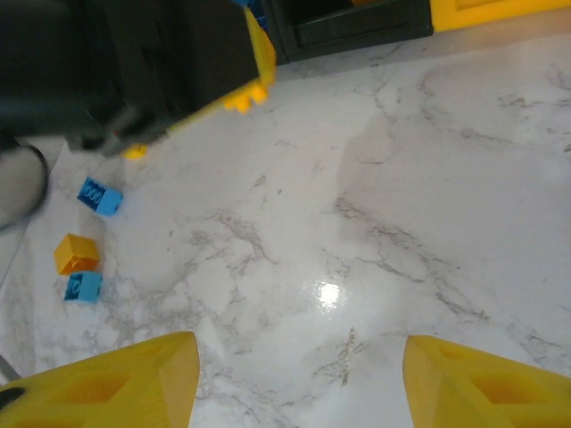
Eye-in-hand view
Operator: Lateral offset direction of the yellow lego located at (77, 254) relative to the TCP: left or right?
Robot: Left.
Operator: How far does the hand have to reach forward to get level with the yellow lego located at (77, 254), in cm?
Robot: It's 28 centimeters.
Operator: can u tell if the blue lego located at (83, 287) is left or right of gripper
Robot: Confirmed: left.
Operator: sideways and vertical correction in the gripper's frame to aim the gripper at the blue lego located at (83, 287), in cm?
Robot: Move the gripper 23 centimeters left and 17 centimeters down.
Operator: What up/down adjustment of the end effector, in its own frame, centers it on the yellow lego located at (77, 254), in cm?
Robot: It's 15 centimeters down in the gripper's frame.
